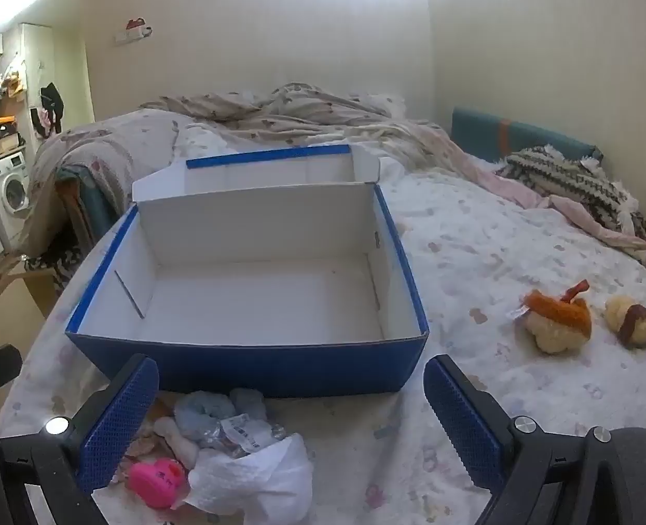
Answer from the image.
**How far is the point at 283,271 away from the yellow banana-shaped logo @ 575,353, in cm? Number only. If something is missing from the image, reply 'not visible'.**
not visible

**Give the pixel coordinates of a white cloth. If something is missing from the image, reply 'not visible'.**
264,487

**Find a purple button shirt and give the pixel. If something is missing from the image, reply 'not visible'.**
not visible

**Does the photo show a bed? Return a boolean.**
true

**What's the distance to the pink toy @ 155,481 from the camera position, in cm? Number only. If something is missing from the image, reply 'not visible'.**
18

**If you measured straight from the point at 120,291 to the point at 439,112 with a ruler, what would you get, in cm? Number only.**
198

